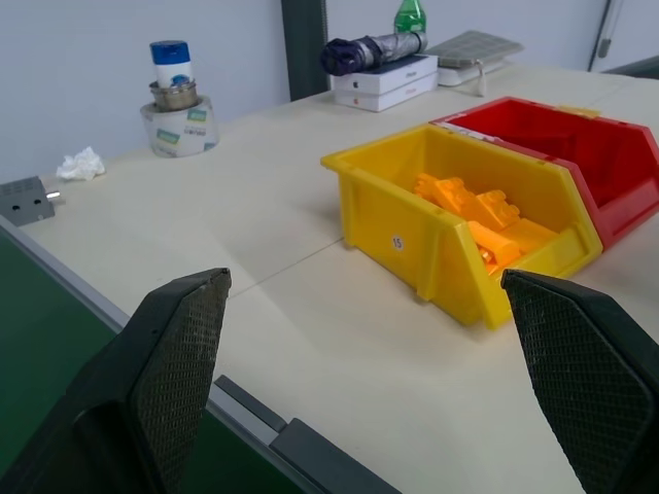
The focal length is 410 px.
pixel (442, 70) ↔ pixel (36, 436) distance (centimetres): 78.9
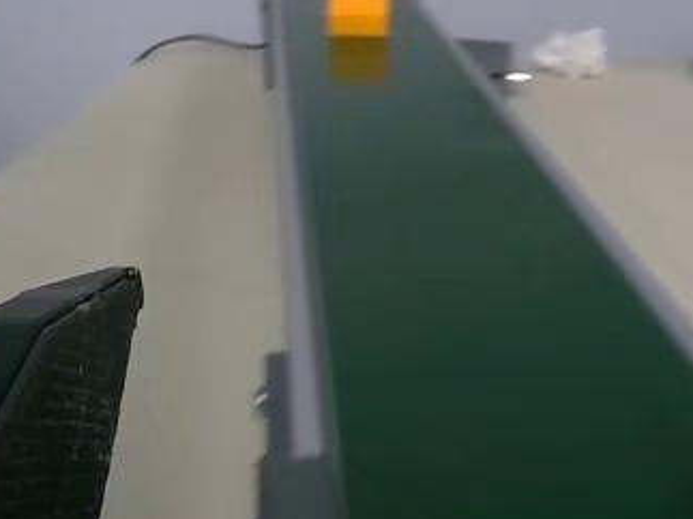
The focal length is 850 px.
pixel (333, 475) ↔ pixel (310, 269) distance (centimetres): 7.3
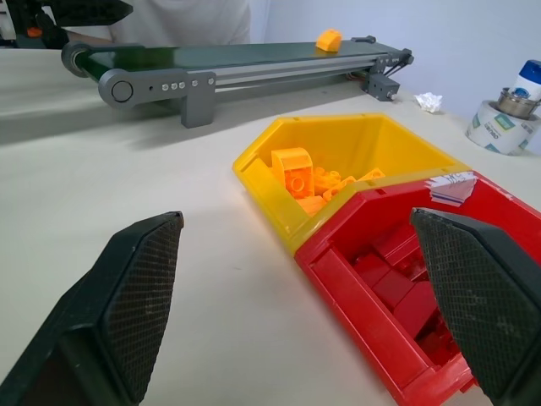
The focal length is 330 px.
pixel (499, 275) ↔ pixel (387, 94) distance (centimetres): 63.7
